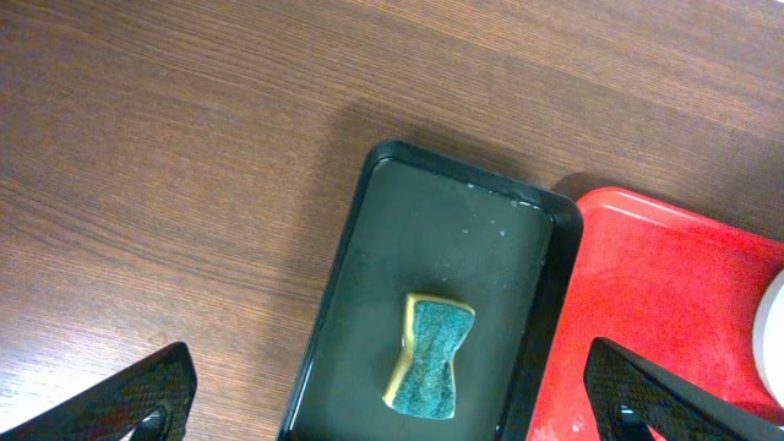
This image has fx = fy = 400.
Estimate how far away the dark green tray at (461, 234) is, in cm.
33.0
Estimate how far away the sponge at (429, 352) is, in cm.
31.0
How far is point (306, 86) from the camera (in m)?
0.348
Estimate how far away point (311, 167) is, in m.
0.344
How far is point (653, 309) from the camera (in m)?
0.370
